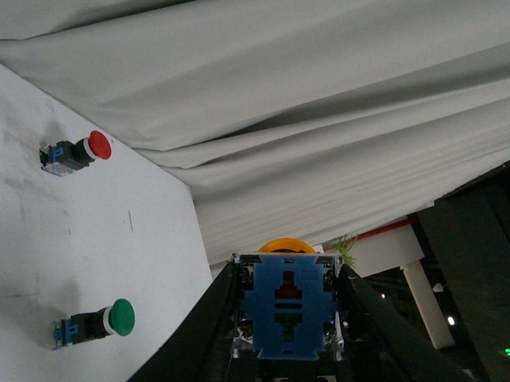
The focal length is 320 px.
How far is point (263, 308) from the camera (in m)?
0.092
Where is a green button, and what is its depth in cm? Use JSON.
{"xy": [121, 318], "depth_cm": 33.1}
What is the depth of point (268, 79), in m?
0.516
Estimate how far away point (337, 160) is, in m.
0.901
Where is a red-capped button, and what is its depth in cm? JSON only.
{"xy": [100, 145], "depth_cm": 40.6}
